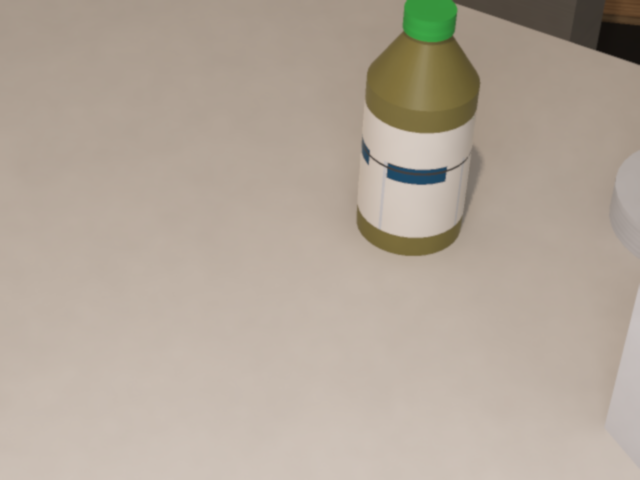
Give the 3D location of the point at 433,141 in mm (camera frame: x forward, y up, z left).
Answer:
(837, 57, -65)

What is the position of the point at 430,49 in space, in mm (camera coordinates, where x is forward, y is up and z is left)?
(819, 107, -62)

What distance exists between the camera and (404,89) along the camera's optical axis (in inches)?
32.44

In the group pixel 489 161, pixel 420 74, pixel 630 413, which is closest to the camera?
pixel 630 413

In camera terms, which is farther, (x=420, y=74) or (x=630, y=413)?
(x=420, y=74)

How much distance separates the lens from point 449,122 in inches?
32.75

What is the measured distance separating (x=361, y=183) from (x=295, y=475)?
20.8cm

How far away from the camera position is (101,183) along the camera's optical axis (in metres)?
0.936

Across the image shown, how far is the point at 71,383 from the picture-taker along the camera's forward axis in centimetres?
80.0

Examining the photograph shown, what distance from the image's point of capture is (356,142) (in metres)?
0.981

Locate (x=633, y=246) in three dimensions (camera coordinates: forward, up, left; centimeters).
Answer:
(90.0, -0.4, -19.4)

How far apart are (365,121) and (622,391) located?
0.726ft

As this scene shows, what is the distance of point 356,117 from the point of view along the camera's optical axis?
1.003m

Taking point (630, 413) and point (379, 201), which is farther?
point (379, 201)

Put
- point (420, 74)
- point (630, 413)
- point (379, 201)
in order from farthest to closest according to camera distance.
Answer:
point (379, 201) → point (420, 74) → point (630, 413)

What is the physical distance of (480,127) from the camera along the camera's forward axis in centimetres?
100.0

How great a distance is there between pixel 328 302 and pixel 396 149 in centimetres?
9.9

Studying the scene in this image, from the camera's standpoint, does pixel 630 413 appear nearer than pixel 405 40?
Yes

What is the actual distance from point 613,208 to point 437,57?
0.577 feet

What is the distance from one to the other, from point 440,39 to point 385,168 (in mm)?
87

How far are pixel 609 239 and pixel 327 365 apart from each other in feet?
0.700

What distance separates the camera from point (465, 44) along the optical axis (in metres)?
1.079

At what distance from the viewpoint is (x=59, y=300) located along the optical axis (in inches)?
33.48
